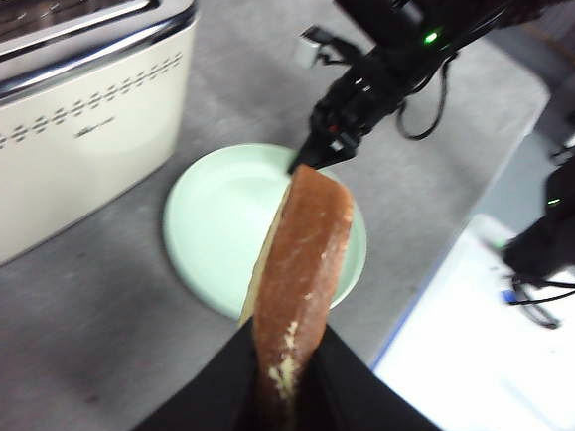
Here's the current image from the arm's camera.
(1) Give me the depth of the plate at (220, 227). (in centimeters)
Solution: 45.6 cm.
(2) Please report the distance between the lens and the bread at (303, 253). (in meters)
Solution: 0.092 m.
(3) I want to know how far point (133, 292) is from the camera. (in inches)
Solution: 15.5 in.
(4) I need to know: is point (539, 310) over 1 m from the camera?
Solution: No.
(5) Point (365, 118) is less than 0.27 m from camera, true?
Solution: No.
